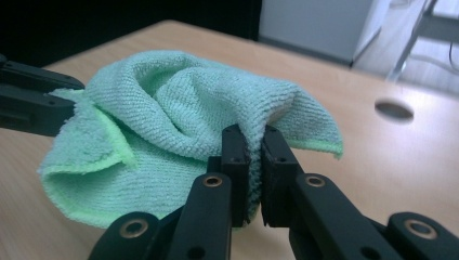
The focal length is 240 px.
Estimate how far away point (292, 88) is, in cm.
11.3
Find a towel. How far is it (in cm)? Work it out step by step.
Position in the image: (158, 103)
Opposite edges: (53, 145), (334, 122)
Size in pixels = sqrt((334 - 53)^2 + (145 - 122)^2) = 282 px
True size ≈ 13.2 cm
Distance = focal length * true size / size in pixels = 240 * 13.2 / 282 = 11.2 cm
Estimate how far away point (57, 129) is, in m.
0.126
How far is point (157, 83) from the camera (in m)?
0.124
